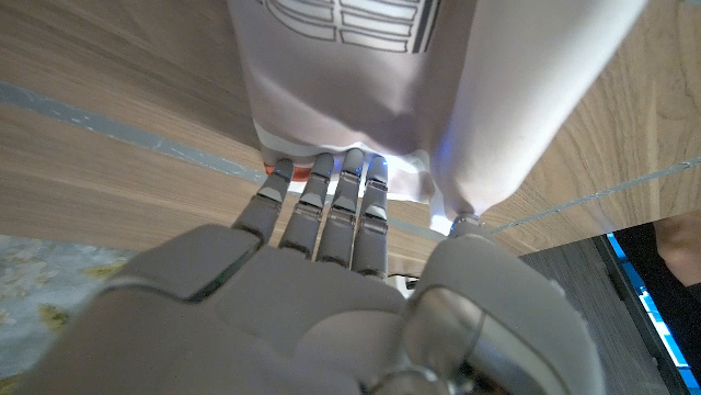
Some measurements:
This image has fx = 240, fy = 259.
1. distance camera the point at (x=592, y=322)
131.2 cm
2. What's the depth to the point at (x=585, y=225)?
40.3 cm
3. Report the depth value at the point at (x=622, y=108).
18.6 cm
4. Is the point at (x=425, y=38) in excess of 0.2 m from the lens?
no
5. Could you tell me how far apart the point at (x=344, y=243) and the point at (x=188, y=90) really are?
12.8 cm
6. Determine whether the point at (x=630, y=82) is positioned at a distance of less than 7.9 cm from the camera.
no
